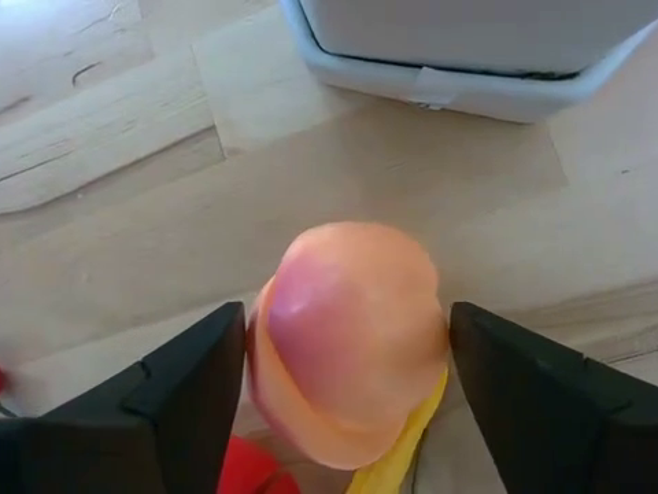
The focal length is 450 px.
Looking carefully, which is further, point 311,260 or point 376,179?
point 376,179

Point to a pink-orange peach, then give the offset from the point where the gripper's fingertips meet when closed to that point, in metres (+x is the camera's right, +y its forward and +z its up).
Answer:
[347, 336], offset (-0.004, -0.008, -0.003)

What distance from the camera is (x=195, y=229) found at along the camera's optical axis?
15.1 centimetres

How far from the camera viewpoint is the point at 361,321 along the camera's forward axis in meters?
0.102

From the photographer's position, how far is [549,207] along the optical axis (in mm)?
132

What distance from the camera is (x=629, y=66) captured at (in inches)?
5.05

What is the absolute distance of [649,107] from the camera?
127mm

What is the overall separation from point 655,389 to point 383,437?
68mm

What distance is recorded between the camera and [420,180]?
0.138 m

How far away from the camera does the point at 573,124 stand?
0.131 metres

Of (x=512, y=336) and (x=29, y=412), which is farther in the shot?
(x=29, y=412)

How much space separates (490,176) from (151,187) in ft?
0.367

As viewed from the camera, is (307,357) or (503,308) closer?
(307,357)

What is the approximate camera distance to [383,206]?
14.0 centimetres

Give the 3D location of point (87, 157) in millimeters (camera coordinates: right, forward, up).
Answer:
(-88, 159, 33)

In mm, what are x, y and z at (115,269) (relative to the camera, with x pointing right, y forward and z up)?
(-76, 156, -8)

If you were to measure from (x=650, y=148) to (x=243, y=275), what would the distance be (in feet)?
0.415
